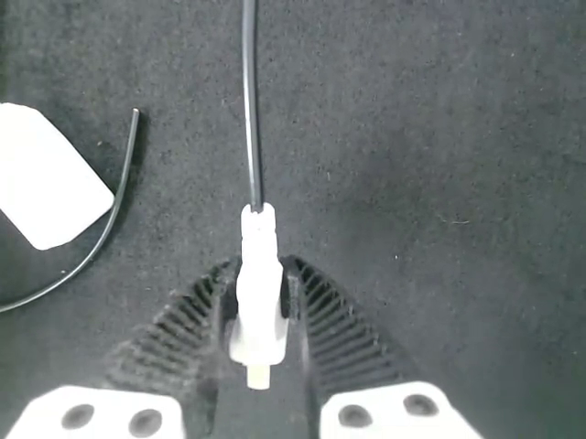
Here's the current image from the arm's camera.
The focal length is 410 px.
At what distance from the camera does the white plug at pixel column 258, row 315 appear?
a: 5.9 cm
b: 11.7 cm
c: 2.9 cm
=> b
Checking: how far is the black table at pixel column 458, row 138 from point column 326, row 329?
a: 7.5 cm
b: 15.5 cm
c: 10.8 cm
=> c
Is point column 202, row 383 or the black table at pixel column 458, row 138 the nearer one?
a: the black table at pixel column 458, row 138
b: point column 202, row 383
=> b
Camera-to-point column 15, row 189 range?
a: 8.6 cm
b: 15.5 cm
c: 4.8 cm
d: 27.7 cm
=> b
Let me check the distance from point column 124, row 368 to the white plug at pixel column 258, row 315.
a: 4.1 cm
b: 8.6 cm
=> a
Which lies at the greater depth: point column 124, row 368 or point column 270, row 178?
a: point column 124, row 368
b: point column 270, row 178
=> b
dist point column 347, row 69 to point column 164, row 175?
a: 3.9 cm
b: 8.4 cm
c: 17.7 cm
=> b
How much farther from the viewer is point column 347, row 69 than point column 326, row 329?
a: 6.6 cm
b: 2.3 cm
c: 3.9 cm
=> a
